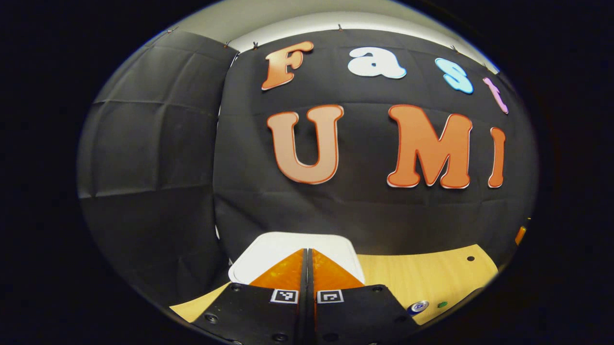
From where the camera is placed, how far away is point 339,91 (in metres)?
0.566

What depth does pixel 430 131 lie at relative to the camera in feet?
1.401

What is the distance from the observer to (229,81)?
0.717 meters

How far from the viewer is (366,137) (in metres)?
0.550

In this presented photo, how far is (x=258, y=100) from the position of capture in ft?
2.347

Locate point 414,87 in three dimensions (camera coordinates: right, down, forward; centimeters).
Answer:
(45.6, -41.2, 44.0)

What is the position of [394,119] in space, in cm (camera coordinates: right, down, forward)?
(33.1, -22.8, 48.8)

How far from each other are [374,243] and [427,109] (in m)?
0.717

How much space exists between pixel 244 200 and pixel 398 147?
76.0 centimetres

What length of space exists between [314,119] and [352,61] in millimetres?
403

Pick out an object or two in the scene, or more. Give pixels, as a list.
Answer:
- small green crumpled paper [442, 304]
- bin [268, 249]
- pop can [419, 306]

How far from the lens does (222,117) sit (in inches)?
28.56

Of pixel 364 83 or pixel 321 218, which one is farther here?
pixel 321 218

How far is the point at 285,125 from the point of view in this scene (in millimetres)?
666

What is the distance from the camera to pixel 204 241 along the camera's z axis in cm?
61.1

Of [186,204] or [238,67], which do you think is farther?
[238,67]

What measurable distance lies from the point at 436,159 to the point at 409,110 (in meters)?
0.237

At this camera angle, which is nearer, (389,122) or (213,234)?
(389,122)
